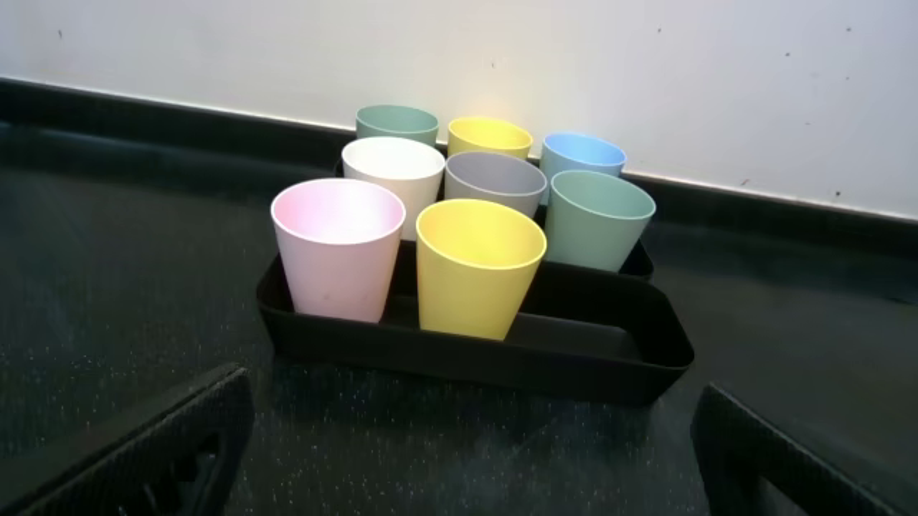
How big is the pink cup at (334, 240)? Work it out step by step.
Physical size ≈ 8.8 cm
Edge pixels: (325, 316), (342, 179)
Size in the image = √((342 - 325)² + (316 - 179)²) = 138 px
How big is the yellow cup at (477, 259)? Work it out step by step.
Physical size ≈ 8.3 cm
Edge pixels: (468, 334), (485, 200)
Size in the image = √((485 - 468)² + (334 - 200)²) = 135 px
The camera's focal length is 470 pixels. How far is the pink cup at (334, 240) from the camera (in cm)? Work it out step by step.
Depth = focal length · physical size / size in the image = 470 · 8.8 / 138 = 30.0 cm
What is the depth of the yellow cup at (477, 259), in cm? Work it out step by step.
Depth = focal length · physical size / size in the image = 470 · 8.3 / 135 = 28.9 cm
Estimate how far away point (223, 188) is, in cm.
44.1
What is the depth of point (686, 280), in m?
0.422
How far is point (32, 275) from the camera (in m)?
0.315
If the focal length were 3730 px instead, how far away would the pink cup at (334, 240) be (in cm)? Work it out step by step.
Depth = focal length · physical size / size in the image = 3730 · 8.8 / 138 = 237.9 cm
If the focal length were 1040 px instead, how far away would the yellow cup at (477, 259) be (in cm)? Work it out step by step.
Depth = focal length · physical size / size in the image = 1040 · 8.3 / 135 = 63.9 cm
